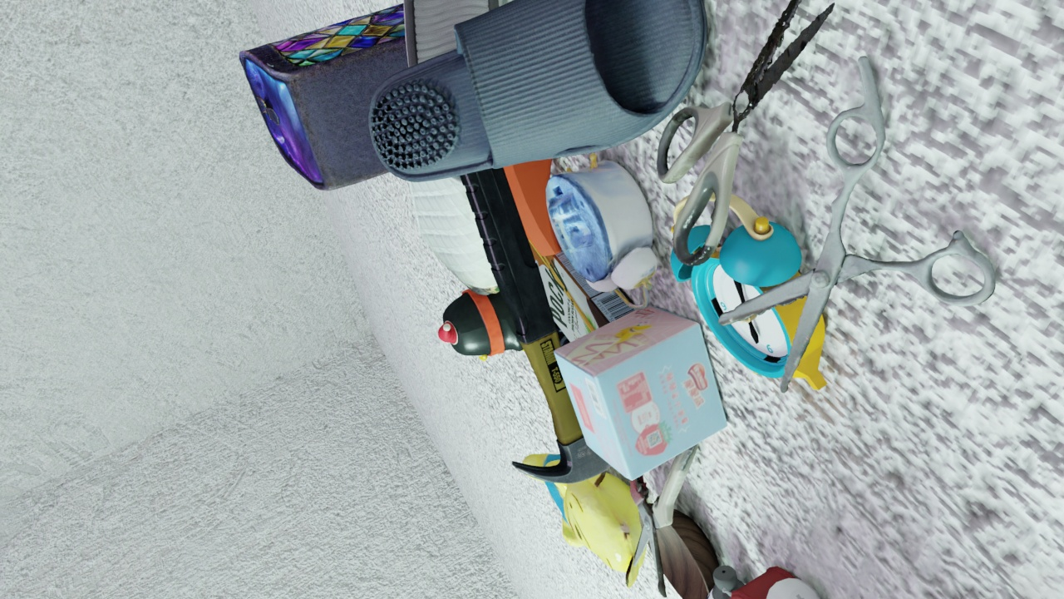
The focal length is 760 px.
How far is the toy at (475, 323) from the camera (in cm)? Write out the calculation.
Opposite edges: (438, 331), (516, 331)
Real span across the line of sight ≈ 10.0 cm
Apparent span = 516 − 438 = 78 px
Depth = focal length × real span / apparent span = 760 × 10.0 / 78 = 97.4 cm
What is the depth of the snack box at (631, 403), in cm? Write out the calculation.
Opposite edges: (619, 318), (670, 460)
Real span across the line of sight ≈ 11.8 cm
Apparent span = √((670 − 619)² + (460 − 318)²) = 151 px
Depth = focal length × real span / apparent span = 760 × 11.8 / 151 = 59.4 cm
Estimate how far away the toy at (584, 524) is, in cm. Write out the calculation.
Opposite edges: (557, 454), (630, 587)
Real span across the line of sight ≈ 18.4 cm
Apparent span = √((630 − 557)² + (587 − 454)²) = 152 px
Depth = focal length × real span / apparent span = 760 × 18.4 / 152 = 92.0 cm
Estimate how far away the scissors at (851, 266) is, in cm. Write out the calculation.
Opposite edges: (859, 61), (995, 288)
Real span across the line of sight ≈ 12.6 cm
Apparent span = √((995 − 859)² + (288 − 61)²) = 265 px
Depth = focal length × real span / apparent span = 760 × 12.6 / 265 = 36.1 cm
